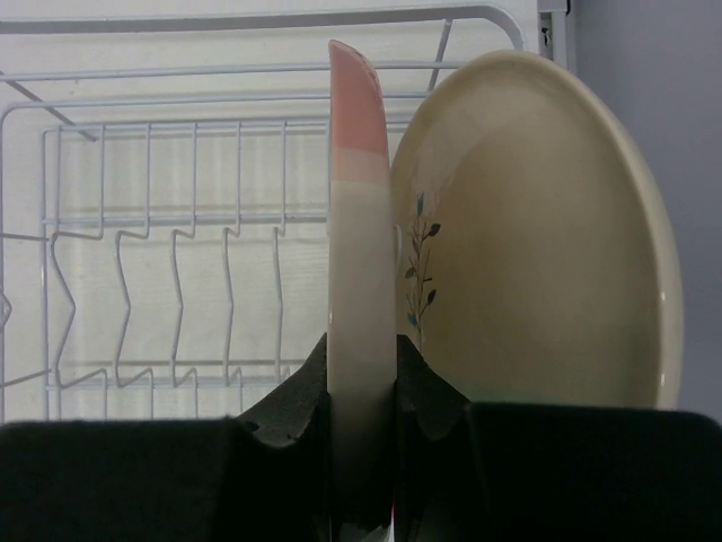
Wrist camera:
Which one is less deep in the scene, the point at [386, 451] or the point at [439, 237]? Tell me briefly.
the point at [386, 451]
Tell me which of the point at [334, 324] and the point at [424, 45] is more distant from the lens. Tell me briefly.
the point at [424, 45]
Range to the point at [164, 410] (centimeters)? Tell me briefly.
The camera is 31.0 cm from the point at [164, 410].
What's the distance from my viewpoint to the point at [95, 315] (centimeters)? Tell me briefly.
Somewhere near 31.1 cm.
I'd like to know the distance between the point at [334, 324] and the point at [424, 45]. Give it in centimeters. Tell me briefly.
I'd say 27.5 cm.
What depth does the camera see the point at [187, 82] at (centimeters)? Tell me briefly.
Estimated at 31.2 cm.
